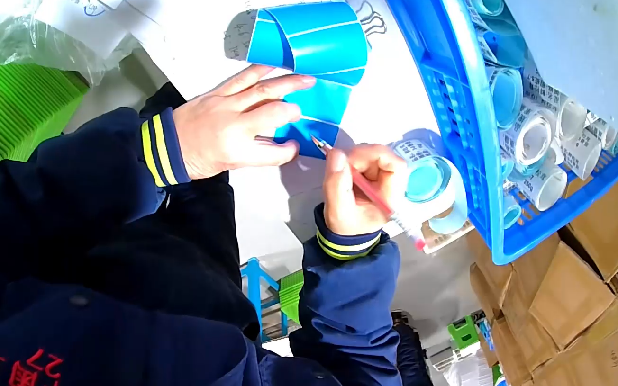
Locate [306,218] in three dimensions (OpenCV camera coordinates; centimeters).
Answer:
(-0.3, 3.0, 34.0)

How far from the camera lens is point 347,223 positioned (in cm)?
25.5

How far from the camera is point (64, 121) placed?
721 mm

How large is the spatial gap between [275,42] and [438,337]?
2901 millimetres

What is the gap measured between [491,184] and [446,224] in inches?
6.38

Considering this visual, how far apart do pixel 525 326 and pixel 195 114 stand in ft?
4.788

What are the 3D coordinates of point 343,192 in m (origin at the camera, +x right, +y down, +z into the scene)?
(0.028, 0.000, 0.237)

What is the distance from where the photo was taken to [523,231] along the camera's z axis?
12.20 inches

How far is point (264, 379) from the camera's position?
188mm

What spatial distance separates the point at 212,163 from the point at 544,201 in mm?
396

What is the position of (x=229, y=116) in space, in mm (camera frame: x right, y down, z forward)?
(-61, -63, 220)

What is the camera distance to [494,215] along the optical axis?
24.9 cm

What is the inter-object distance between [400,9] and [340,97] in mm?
107

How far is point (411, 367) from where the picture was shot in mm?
1460

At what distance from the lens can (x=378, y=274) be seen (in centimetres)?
28.0

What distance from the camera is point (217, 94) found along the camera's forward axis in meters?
0.231

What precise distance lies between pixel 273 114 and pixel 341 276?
0.534 feet

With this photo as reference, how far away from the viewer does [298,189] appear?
31.9cm
